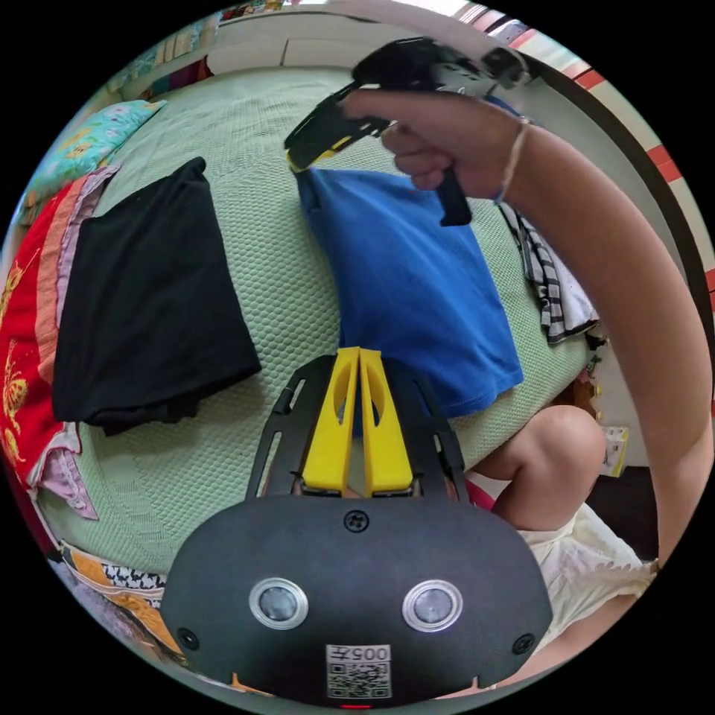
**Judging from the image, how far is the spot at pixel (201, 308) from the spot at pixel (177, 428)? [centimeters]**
15.0 cm

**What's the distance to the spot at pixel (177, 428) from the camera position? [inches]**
7.4 in

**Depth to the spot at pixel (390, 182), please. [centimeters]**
25.3 cm

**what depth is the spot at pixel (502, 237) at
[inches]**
14.8 in

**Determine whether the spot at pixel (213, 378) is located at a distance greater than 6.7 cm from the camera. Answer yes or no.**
Yes

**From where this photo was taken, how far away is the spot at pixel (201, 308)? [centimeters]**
17.4 cm

